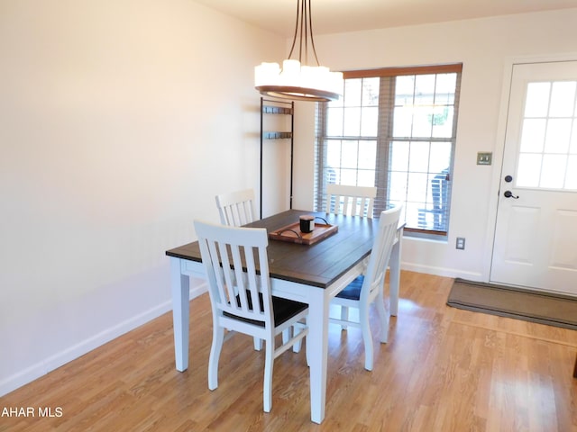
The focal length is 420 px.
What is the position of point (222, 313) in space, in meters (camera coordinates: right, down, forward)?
(-0.35, 0.52, 2.25)

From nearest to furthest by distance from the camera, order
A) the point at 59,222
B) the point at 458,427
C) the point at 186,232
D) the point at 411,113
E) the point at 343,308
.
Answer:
the point at 458,427, the point at 59,222, the point at 343,308, the point at 186,232, the point at 411,113

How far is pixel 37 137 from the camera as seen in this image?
2.27m

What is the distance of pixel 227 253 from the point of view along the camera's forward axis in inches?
87.5

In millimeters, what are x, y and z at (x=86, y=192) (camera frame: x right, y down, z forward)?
(-1235, -146, 2566)

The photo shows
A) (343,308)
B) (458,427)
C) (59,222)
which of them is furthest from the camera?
(343,308)

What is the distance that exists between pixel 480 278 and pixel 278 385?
251 cm

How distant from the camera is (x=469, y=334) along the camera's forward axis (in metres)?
3.00

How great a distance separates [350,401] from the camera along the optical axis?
2.23 m

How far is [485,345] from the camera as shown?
2.85m

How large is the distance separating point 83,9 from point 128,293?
72.0 inches

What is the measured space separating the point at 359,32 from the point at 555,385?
3.39 metres

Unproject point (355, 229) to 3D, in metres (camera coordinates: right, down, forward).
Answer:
(0.47, 0.09, 2.92)

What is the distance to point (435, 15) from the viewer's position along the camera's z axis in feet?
11.7

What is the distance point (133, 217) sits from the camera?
2.92m

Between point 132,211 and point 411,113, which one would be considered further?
point 411,113

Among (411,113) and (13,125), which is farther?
(411,113)

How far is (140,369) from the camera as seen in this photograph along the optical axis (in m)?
2.51

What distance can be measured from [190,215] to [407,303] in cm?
194

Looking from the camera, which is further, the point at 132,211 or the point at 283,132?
the point at 283,132

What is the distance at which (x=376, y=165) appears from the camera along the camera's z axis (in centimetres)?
441

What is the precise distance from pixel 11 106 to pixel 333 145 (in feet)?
10.3

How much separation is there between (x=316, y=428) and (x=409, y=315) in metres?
1.53
